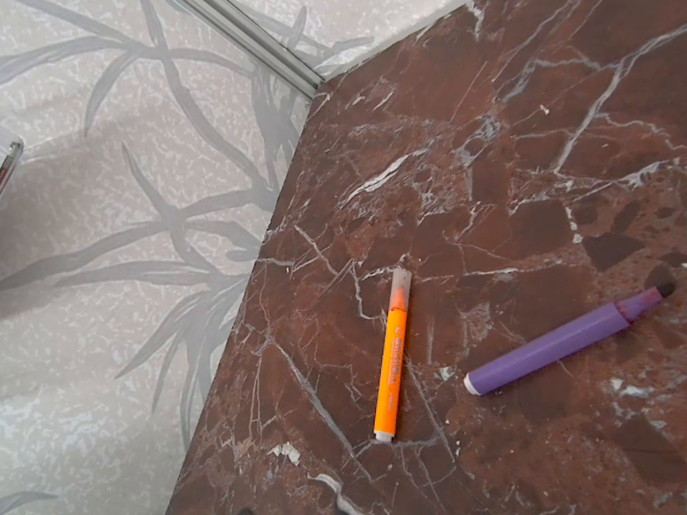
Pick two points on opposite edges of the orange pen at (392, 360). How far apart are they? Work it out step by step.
Real size ≈ 13.4 cm
Edge pixels: (383, 442), (404, 269)
Size in the image = sqrt((404 - 383)^2 + (442 - 269)^2) = 174 px
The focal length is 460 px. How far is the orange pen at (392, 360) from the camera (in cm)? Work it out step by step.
Distance = focal length * real size / size in the image = 460 * 13.4 / 174 = 35.4 cm
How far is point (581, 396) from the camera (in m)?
0.255
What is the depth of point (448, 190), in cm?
40.0
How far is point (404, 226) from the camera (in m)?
0.429
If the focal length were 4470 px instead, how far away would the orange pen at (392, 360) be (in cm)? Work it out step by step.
Distance = focal length * real size / size in the image = 4470 * 13.4 / 174 = 344.2 cm
